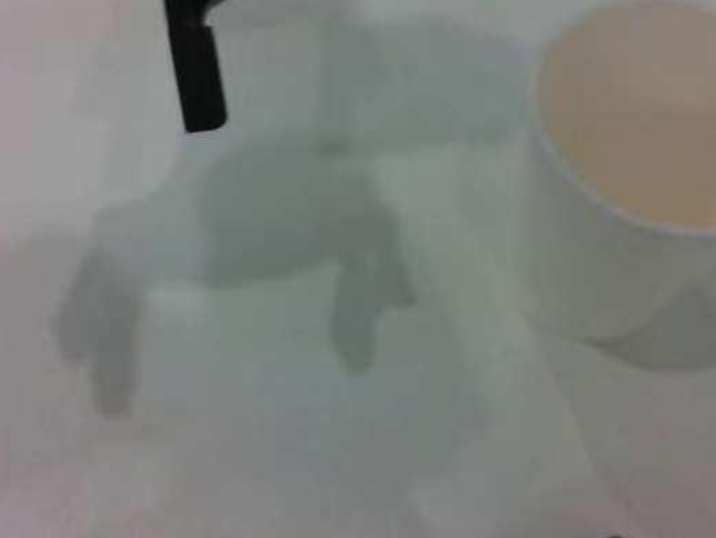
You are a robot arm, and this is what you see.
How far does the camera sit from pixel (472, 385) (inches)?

10.8 inches

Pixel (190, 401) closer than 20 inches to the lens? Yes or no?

yes

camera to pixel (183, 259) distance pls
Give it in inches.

11.6 inches

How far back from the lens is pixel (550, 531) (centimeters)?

25.2 centimeters

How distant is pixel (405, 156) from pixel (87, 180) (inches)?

4.6 inches

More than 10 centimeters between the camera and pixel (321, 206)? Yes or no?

yes

